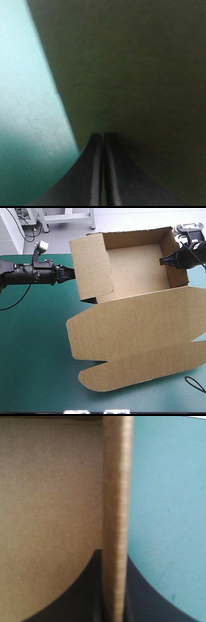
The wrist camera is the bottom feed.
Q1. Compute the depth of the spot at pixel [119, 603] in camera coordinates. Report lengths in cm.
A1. 7.6 cm.

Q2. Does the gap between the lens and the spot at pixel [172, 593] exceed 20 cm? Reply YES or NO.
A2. YES.

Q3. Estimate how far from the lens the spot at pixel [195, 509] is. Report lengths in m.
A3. 0.380 m.

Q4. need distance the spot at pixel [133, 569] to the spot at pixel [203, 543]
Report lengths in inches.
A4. 12.3 in.

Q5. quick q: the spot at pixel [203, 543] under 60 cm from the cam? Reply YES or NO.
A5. YES.

